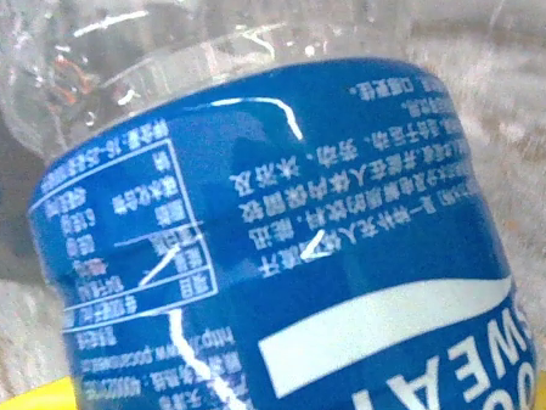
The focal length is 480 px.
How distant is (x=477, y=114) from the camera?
311mm

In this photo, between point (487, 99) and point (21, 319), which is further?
point (21, 319)

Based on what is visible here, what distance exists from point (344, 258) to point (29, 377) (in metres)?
0.394

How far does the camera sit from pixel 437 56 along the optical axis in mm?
338

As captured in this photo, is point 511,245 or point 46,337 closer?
point 511,245

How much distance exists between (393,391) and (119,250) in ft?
0.105

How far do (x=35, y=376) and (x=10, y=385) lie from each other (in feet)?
0.078

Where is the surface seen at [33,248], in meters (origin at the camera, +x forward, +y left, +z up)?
(0.324, 0.157, -0.029)

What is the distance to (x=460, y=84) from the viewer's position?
0.323 metres

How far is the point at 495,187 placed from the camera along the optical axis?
0.289 metres

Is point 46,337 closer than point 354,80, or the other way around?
point 354,80

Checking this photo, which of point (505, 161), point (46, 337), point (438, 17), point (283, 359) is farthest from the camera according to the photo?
point (46, 337)

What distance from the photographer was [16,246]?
1.042 ft

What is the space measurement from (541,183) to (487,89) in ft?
0.252

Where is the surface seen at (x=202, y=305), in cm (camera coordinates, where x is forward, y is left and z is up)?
(4.8, 0.7, -1.0)

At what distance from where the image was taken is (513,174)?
0.945ft

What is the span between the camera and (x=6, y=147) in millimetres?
273

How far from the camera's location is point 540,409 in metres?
0.066

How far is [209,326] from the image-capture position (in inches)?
1.87

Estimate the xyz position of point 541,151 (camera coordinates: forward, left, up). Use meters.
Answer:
(0.286, -0.170, 0.034)

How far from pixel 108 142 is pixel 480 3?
0.365 metres

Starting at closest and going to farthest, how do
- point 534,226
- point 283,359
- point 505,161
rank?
1. point 283,359
2. point 534,226
3. point 505,161

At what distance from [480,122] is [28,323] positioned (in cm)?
37.3
